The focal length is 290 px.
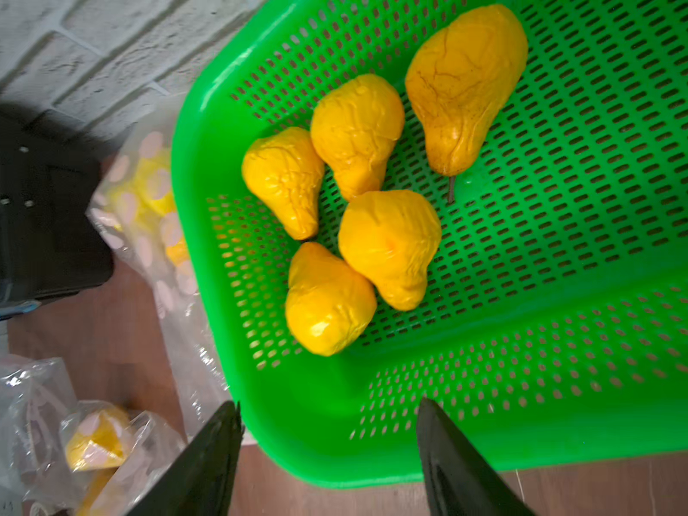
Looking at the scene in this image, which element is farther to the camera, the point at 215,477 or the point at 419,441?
the point at 419,441

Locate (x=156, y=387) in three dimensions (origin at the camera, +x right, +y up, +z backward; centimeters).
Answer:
(-24.6, -15.7, -36.9)

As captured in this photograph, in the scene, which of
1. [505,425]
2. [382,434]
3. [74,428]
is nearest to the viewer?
[505,425]

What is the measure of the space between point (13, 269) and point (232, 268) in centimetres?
28.7

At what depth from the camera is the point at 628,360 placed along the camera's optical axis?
0.137m

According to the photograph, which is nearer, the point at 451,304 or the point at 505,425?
the point at 505,425

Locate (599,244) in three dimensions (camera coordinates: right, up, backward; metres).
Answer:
(0.161, 0.008, -0.190)

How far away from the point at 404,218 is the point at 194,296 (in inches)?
6.95

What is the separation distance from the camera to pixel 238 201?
23.8 cm

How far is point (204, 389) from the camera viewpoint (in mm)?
331

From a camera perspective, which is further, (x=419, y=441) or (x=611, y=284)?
(x=611, y=284)

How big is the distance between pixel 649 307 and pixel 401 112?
17.5 cm

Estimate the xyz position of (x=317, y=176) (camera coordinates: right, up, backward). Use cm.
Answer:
(-2.2, 6.2, -23.4)

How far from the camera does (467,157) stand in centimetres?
19.3

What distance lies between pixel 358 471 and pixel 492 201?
18.6cm

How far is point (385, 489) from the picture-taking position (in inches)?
10.01

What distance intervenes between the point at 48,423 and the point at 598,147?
0.720m

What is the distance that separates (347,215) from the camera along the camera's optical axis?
0.629 feet

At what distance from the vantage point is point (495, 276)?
0.212 m

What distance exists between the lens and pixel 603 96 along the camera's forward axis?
0.611 ft

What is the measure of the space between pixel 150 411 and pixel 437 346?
0.366m

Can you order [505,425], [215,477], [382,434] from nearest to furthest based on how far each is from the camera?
[215,477] < [505,425] < [382,434]

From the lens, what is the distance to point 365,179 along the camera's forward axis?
21.7 cm
